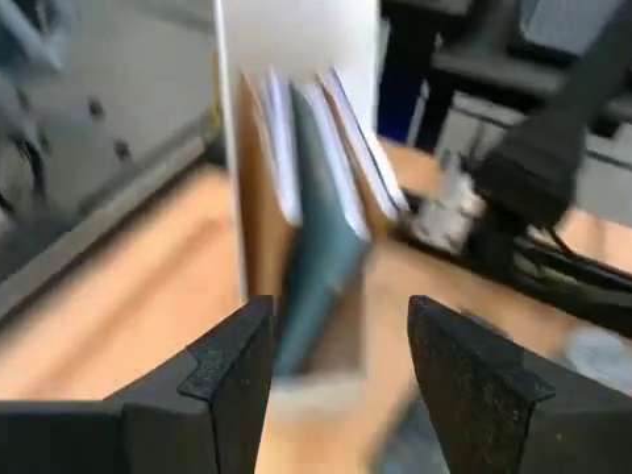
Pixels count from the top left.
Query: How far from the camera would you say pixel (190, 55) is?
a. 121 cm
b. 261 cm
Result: b
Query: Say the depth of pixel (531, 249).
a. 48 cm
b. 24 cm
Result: a
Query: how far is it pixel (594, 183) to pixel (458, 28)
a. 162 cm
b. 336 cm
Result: a
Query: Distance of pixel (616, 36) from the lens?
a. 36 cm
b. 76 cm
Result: a
